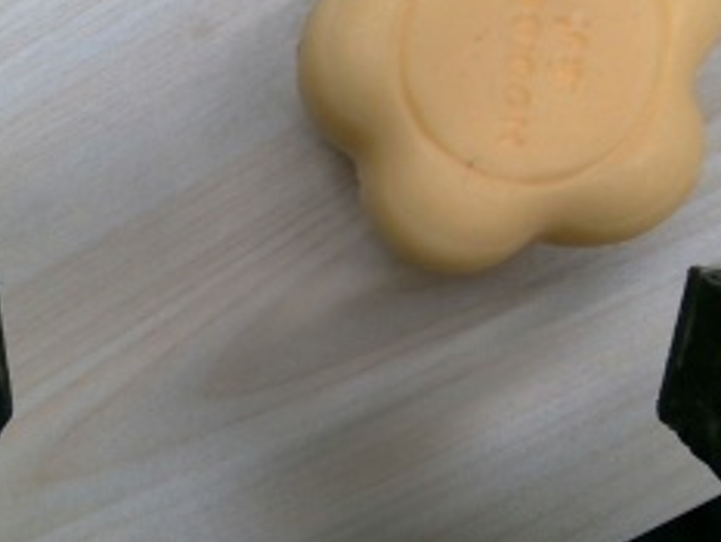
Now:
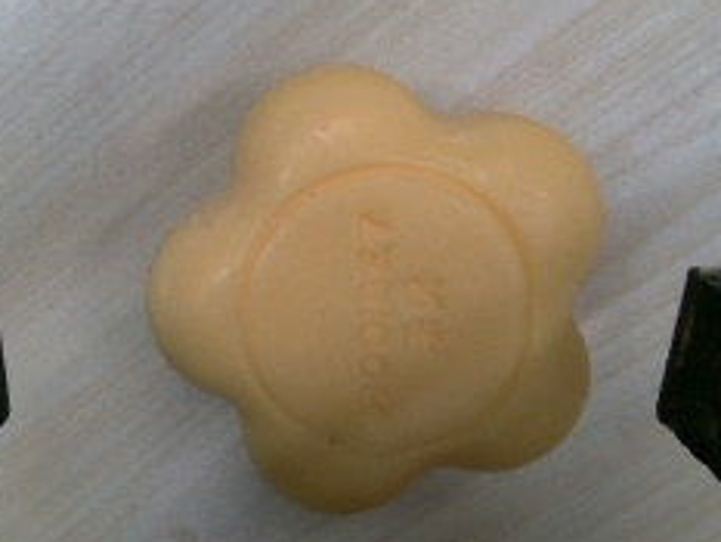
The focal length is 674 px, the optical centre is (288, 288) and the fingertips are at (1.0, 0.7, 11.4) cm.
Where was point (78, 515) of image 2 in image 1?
[162, 317]
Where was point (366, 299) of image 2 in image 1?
[517, 32]
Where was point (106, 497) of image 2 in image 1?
[193, 301]
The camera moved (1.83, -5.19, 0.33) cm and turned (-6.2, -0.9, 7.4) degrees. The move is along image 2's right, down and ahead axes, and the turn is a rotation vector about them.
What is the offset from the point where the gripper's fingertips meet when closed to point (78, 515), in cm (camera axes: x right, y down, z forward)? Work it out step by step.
In image 1: (162, 317)
Lens distortion: small
With the camera's turn undone = (162, 317) rotated by (6.2, 0.9, -7.4) degrees = (173, 259)
Parallax in y = 259 - 515 = -256 px
Pixels from centre = 259 - 288 = -29 px
Depth = (focal length · move down - pixels from centre · move ahead) / parallax = (674 · (-5.19) - (-29) · 0.33) / (-256) = (-3498.06 - (-9.57)) / (-256) = -3488.49 / (-256) = 13.6 cm
Right of the camera = (x - centre x) · depth / focal length = (78 - 288) · 13.6 / 674 = -4.2 cm
Down from the camera = (y - centre y) · depth / focal length = (515 - 288) · 13.6 / 674 = 4.6 cm
From the fingertips = (right, down, depth) - fingertips = (-4.2, 4.6, 13.6) - (1.0, 0.7, 11.4) = (-5.2, 3.9, 2.2) cm
If I closed now, would that point be between the fingertips? no
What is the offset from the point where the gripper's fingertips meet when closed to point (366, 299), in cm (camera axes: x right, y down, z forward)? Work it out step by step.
In image 1: (517, 32)
Lens distortion: small
With the camera's turn undone = (517, 32) rotated by (6.2, 0.9, -7.4) degrees = (499, -87)
Parallax in y = -87 - 299 = -386 px
Pixels from centre = -87 - 288 = -375 px
Depth = (focal length · move down - pixels from centre · move ahead) / parallax = (674 · (-5.19) - (-375) · 0.33) / (-386) = (-3498.06 - (-123.75)) / (-386) = -3374.31 / (-386) = 8.7 cm
Right of the camera = (x - centre x) · depth / focal length = (366 - 288) · 8.7 / 674 = 1.0 cm
Down from the camera = (y - centre y) · depth / focal length = (299 - 288) · 8.7 / 674 = 0.1 cm
From the fingertips = (right, down, depth) - fingertips = (1.0, 0.1, 8.7) - (1.0, 0.7, 11.4) = (0.0, -0.6, -2.7) cm
If I closed now, would that point be between the fingertips? maybe
